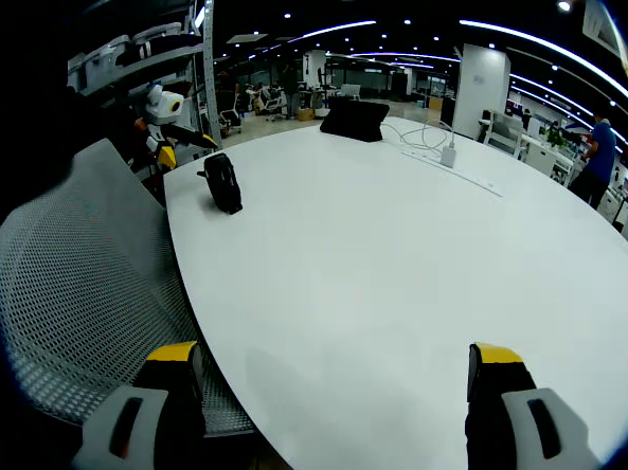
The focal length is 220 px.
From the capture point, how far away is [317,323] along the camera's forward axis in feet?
0.662

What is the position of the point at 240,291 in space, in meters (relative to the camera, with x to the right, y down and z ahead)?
(-0.082, 0.062, 0.235)

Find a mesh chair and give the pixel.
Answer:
(77, 301)

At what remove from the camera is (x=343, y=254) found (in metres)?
0.273

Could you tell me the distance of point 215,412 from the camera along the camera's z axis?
0.124 meters

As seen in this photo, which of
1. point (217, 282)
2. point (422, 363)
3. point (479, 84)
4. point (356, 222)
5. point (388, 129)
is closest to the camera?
point (422, 363)

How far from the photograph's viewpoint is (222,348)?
0.181m

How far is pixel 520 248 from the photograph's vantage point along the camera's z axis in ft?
0.849

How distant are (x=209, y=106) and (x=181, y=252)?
1.024 m

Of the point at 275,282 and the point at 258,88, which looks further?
the point at 258,88

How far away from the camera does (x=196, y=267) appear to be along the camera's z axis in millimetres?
266

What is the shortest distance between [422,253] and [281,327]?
19.4cm

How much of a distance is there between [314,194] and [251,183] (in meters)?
0.142

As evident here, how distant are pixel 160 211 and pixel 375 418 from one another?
0.485 m

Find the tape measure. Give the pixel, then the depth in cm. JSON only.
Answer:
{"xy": [222, 182], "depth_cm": 33.9}

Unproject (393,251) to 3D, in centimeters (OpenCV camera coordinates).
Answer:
(10.1, 2.1, 27.2)

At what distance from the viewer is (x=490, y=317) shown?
0.180m

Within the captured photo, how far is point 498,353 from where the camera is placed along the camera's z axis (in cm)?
6.7

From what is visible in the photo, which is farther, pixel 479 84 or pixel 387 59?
pixel 387 59
